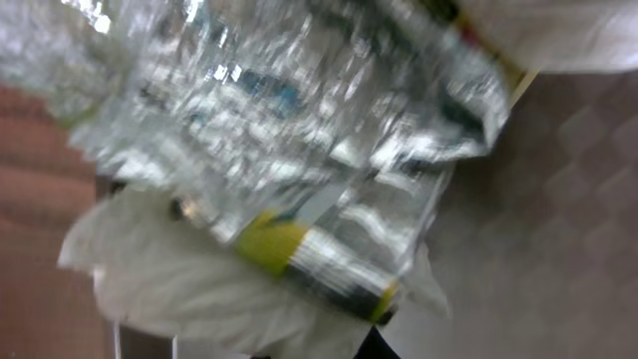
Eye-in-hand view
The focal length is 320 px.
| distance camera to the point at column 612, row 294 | 4.5 inches |
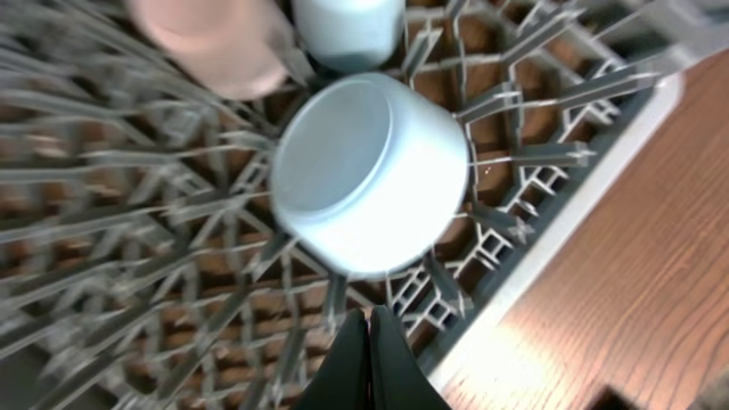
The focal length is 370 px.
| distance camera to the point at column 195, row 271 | 11.5 inches |
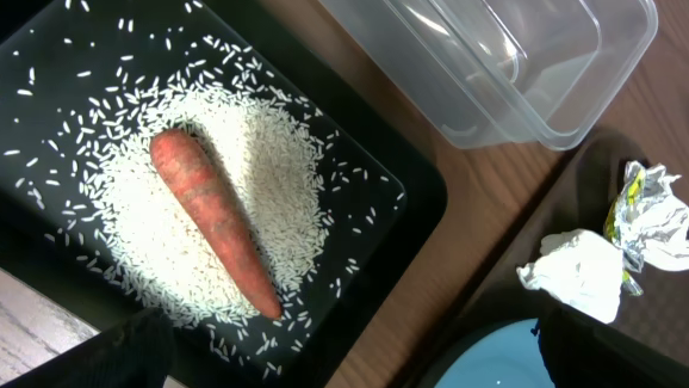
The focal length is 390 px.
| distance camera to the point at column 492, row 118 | 9.2 inches |
